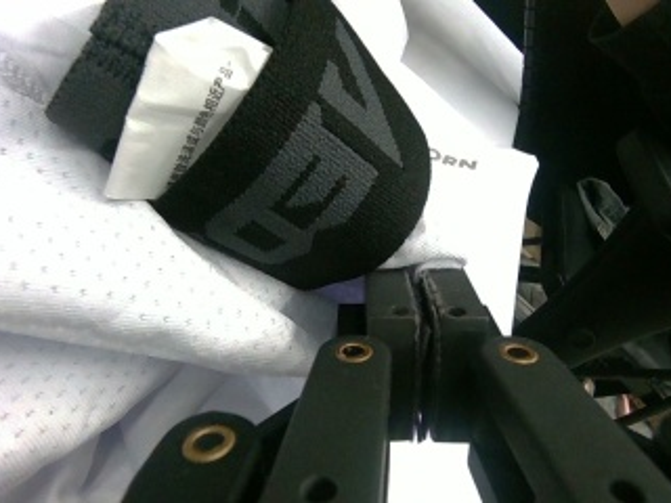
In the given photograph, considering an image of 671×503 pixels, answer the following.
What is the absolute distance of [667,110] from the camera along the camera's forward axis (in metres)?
0.259

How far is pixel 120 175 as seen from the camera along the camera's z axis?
2.94 inches

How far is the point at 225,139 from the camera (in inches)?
2.91

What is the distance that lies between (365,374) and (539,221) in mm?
1108

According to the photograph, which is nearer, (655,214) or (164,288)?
(164,288)

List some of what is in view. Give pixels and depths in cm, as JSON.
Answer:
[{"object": "white fabric", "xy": [80, 315], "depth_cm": 7.1}, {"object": "white label", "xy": [175, 103], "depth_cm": 6.9}]

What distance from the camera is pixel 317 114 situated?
0.078m

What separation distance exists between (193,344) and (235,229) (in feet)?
0.085

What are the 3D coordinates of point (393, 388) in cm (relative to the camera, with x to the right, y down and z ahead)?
(1.0, 2.4, 8.1)

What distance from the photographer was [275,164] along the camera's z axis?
88mm

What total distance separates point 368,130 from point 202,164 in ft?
0.098

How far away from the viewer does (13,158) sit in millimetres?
72

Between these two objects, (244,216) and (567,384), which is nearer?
(567,384)

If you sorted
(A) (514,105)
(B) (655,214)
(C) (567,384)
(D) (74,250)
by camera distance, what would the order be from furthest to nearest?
1. (A) (514,105)
2. (B) (655,214)
3. (D) (74,250)
4. (C) (567,384)

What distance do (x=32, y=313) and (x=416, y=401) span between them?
0.062 metres

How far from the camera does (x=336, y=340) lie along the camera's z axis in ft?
0.249

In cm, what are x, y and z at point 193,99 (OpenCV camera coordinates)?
(-2.1, -2.3, 7.0)

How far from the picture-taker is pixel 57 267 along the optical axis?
0.070 meters
